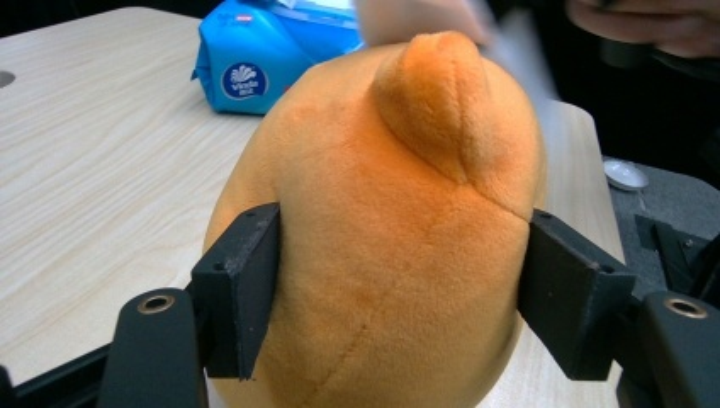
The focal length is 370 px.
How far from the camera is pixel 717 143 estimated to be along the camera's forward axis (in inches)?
10.57

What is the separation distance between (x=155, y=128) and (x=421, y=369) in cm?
28.5

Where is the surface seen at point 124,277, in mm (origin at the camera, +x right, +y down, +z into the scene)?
(-117, 37, 183)

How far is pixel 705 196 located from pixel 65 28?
186.6 centimetres

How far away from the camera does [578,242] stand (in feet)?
0.250

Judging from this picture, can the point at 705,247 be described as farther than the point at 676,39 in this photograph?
Yes

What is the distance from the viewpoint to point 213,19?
0.900 ft

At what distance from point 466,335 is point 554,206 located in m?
0.213

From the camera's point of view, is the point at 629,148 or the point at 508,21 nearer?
the point at 508,21

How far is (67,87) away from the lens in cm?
32.0

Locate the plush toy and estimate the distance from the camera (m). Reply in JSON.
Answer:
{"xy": [399, 211], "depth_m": 0.075}

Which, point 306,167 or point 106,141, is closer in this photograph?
point 306,167

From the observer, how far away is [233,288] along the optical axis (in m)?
0.065

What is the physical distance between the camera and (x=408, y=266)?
74 millimetres

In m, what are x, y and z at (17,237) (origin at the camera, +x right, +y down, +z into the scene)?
(-0.183, 0.018, 0.196)

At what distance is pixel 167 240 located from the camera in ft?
0.664

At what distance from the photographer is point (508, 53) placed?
119 mm

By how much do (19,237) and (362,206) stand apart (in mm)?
219
